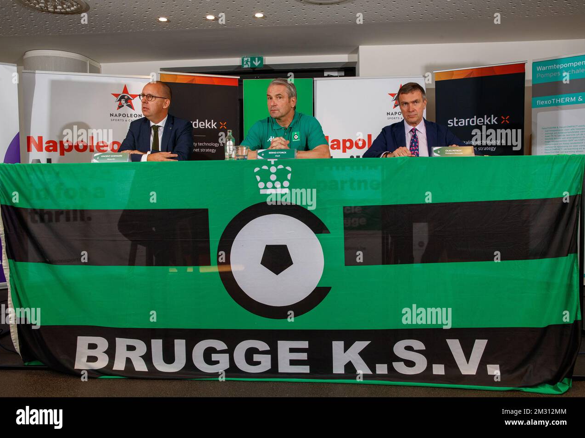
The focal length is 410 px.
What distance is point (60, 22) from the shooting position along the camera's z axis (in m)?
4.33

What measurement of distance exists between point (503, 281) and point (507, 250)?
0.45ft

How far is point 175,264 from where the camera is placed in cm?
194

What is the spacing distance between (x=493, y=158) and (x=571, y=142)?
2.98 metres

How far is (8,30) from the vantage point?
457cm

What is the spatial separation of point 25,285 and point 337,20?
3903 mm

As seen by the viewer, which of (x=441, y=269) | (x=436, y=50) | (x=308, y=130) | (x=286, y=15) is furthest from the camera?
(x=436, y=50)

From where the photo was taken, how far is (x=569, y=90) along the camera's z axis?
4.09 meters

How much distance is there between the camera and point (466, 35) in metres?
5.07

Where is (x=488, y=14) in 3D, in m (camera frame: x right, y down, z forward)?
(2.05, -2.14, 4.31)

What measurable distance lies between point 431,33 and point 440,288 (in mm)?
4164

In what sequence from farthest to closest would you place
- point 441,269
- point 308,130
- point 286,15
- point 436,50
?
1. point 436,50
2. point 286,15
3. point 308,130
4. point 441,269

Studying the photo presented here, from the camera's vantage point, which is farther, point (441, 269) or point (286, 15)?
point (286, 15)

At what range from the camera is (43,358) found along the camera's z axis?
2020mm

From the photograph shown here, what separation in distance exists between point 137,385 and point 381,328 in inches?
45.0

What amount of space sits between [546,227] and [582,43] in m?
4.94

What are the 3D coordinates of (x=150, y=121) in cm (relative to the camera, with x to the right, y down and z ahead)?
(-112, -77, 323)

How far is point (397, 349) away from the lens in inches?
73.5

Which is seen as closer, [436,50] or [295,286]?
[295,286]

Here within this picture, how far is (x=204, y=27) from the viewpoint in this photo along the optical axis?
4626 millimetres

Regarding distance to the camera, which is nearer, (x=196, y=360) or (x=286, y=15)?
(x=196, y=360)

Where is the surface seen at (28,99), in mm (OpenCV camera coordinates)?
(-2632, -1195, 4090)

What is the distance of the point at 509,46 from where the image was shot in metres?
5.39
